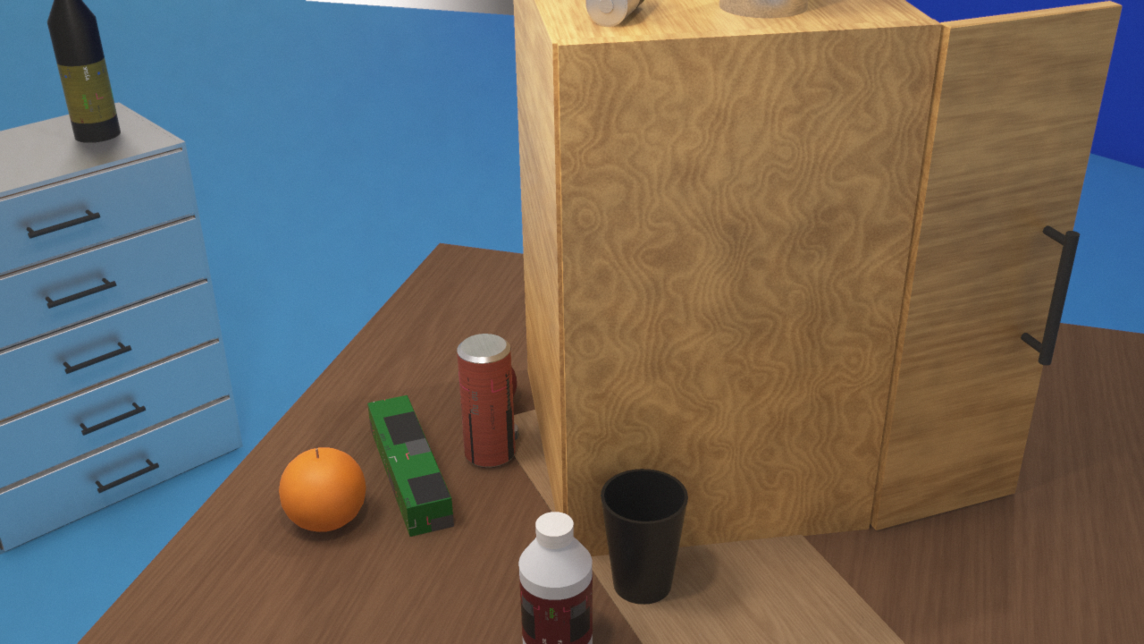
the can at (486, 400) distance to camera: 1.17 meters
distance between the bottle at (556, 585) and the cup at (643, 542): 0.10 meters
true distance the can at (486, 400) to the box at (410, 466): 0.10 meters
